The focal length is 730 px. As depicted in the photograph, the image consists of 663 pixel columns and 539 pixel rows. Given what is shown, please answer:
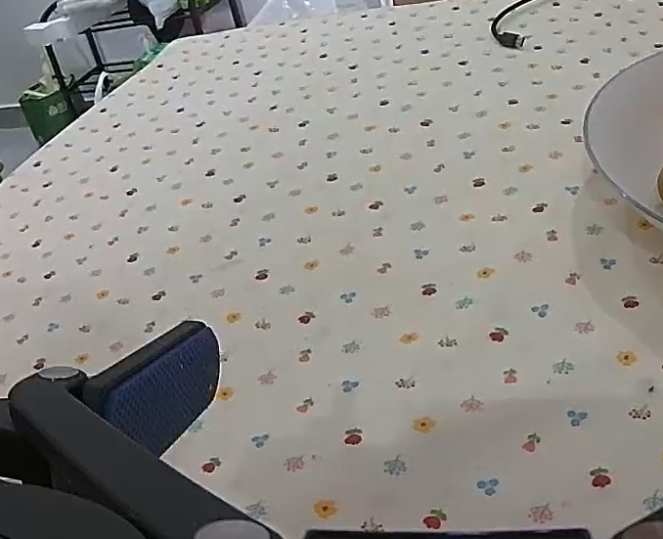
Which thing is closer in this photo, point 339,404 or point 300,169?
point 339,404

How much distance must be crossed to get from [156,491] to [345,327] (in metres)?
0.250

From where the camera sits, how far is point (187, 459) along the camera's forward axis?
280mm

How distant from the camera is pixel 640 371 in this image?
10.06 inches

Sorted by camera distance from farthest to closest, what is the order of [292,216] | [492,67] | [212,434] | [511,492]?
[492,67]
[292,216]
[212,434]
[511,492]

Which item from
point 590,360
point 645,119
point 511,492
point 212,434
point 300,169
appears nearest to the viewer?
point 511,492

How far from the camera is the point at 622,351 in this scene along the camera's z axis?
0.869ft

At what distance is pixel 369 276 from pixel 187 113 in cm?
27.7

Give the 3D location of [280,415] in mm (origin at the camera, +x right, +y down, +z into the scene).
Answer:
(-21, 58, 287)

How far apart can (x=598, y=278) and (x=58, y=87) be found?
2260 mm

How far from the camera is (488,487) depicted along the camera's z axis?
0.779 ft

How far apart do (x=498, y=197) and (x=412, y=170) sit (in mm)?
60

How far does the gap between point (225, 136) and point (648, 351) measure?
1.102ft

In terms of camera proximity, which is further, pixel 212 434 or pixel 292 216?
pixel 292 216

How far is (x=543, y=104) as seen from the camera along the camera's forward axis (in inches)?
16.80

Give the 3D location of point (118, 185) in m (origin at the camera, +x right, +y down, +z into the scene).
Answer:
(-0.148, -0.054, 0.488)

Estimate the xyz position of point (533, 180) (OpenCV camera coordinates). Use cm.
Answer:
(10.5, -4.6, 36.9)

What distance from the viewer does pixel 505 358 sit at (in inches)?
10.97

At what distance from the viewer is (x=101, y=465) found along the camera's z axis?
0.246 feet

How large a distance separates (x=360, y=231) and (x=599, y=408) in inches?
6.50

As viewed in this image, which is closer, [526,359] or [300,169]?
[526,359]

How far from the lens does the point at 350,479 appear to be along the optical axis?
25.4 cm

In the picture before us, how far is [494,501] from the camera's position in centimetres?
23.3
